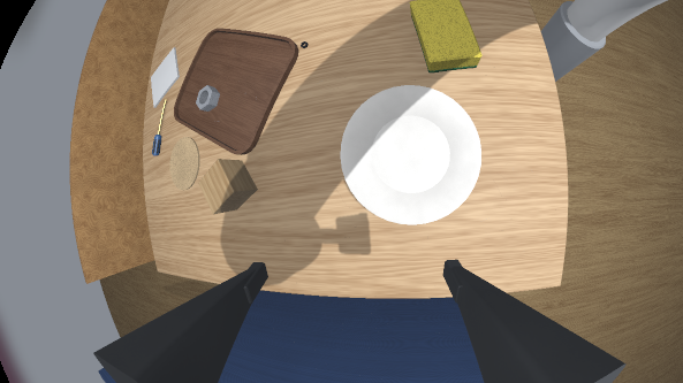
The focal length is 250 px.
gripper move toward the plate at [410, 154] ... right: 6 centimetres / up: 4 centimetres / forward: 19 centimetres
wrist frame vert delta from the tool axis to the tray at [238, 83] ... up: 16 centimetres
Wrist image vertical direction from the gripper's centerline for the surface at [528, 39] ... up
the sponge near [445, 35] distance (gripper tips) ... 28 centimetres
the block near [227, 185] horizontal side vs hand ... left
